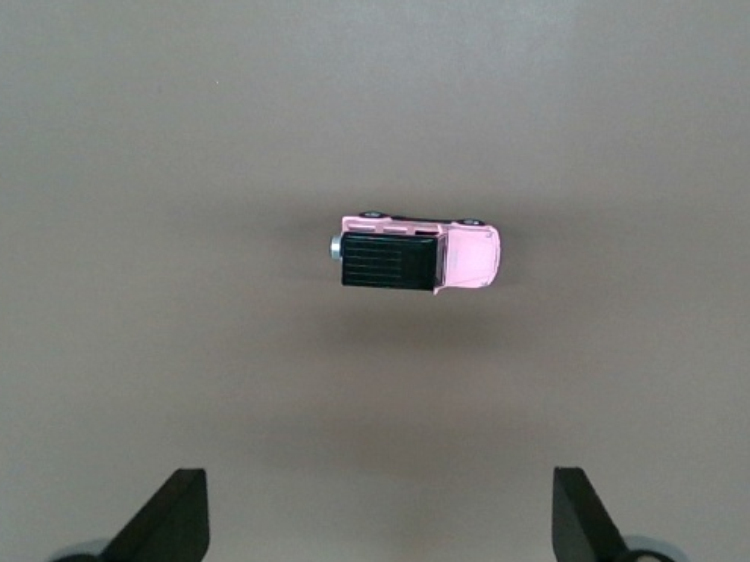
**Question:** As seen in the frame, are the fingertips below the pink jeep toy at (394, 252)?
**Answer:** yes

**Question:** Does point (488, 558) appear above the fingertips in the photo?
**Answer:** no

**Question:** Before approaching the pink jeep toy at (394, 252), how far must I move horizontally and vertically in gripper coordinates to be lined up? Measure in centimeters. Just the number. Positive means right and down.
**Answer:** [-0.7, -4.5]

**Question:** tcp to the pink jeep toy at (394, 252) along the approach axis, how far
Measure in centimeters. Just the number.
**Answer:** 25.0

